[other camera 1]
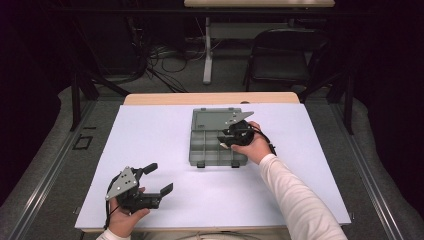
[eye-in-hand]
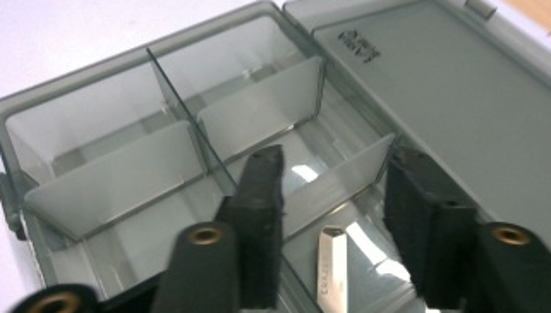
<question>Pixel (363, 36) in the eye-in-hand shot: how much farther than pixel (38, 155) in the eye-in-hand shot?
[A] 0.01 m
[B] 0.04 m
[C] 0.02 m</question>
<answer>B</answer>
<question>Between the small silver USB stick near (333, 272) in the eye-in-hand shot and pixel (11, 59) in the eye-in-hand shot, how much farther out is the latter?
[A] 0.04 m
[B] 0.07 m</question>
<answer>B</answer>
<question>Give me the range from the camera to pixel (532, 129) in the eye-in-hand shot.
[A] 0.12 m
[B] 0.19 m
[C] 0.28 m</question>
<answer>B</answer>
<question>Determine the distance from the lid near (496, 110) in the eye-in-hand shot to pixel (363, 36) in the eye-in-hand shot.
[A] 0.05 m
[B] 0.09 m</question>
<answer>B</answer>
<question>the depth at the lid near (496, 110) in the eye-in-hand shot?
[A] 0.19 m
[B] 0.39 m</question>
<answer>A</answer>
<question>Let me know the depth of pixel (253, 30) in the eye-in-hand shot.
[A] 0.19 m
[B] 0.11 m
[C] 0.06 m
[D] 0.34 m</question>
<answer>A</answer>
